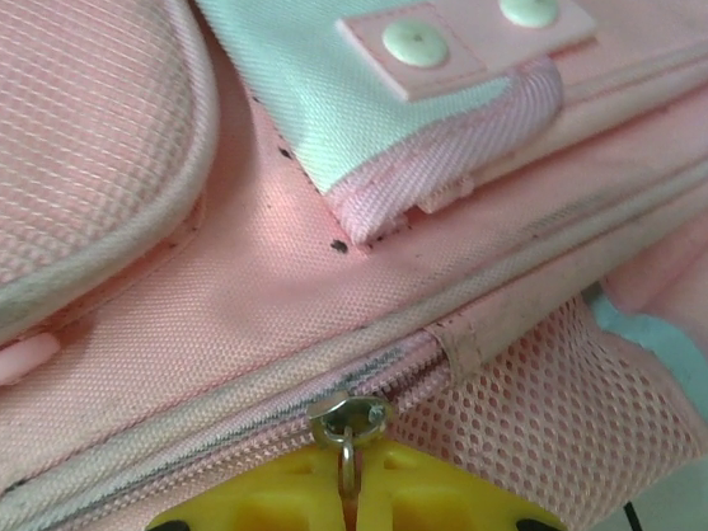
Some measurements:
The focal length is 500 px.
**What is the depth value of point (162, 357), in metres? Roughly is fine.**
around 0.08 metres

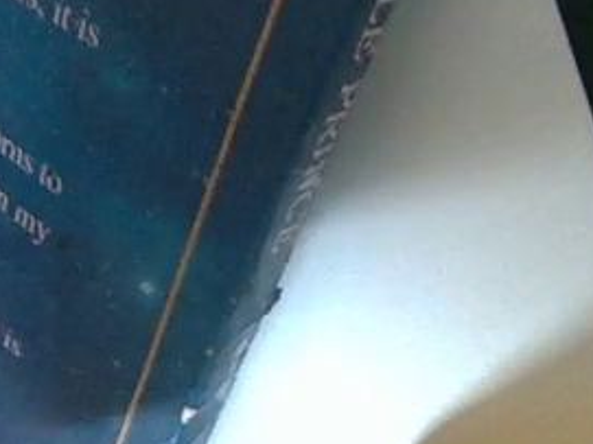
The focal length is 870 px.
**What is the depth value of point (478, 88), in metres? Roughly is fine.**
around 0.08 metres

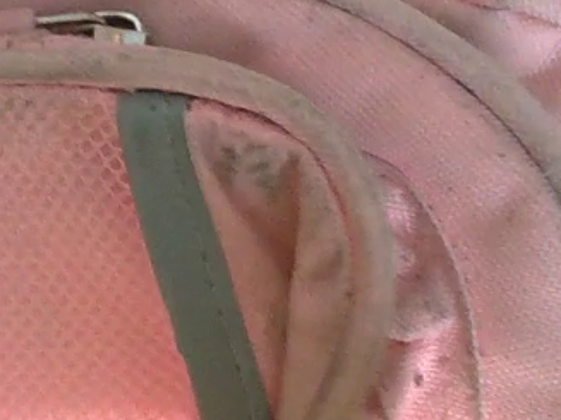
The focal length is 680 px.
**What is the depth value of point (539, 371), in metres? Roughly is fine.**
around 0.09 metres

